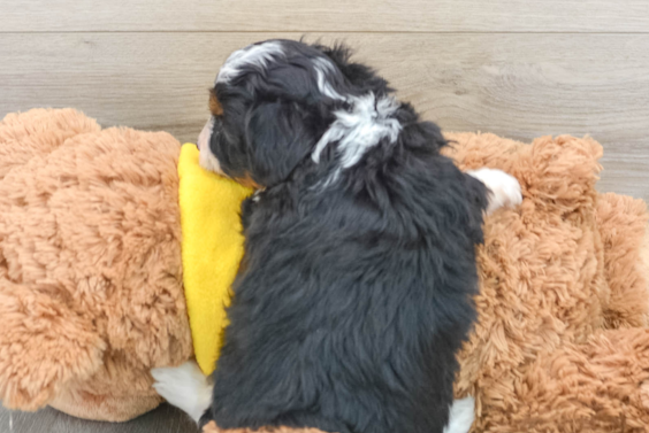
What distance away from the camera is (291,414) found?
663 mm

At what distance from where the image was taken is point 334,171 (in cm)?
67

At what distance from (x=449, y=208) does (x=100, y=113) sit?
0.47 m

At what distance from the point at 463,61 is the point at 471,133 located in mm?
92

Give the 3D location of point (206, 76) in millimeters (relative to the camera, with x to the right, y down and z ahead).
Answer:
(-131, -157, 930)

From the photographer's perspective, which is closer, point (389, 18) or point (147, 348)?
point (147, 348)

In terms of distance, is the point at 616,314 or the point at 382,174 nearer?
the point at 382,174

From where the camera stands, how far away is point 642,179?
955 millimetres

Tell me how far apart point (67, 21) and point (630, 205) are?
2.14 feet

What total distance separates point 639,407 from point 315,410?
0.32 meters

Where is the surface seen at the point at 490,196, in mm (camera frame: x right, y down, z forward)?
(153, -18, 732)

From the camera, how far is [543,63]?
0.91 meters

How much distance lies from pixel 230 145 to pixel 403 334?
21 centimetres

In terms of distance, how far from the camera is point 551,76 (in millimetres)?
911

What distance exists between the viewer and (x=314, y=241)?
2.17 ft

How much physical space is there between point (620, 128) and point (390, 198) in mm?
410

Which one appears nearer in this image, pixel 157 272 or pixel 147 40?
pixel 157 272

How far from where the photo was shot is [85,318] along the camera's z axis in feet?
2.36

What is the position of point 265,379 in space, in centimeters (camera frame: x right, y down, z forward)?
(-5, 14, 67)

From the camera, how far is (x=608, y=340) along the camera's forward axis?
775 mm

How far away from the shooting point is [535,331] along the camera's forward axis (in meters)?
0.76
